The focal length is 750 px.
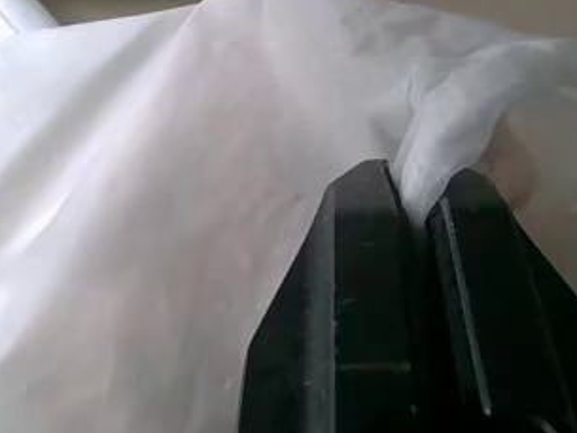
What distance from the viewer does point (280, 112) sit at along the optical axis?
0.430ft

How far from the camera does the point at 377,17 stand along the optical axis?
131 mm

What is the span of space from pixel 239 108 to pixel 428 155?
0.201 feet

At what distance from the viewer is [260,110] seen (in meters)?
0.134

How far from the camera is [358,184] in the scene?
81 millimetres

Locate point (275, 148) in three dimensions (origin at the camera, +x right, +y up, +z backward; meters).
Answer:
(-0.002, 0.012, -0.128)

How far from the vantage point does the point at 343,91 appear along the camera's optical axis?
123 mm

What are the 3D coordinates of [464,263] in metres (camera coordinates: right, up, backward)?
(0.016, -0.004, -0.069)

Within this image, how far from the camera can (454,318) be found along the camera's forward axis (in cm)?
6.5

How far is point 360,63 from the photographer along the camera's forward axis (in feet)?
0.410

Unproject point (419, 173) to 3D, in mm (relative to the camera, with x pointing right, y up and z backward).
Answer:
(14, 5, -81)

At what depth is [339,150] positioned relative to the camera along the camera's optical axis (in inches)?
4.63

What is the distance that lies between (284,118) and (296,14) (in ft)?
0.074

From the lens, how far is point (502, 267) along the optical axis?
2.67 inches
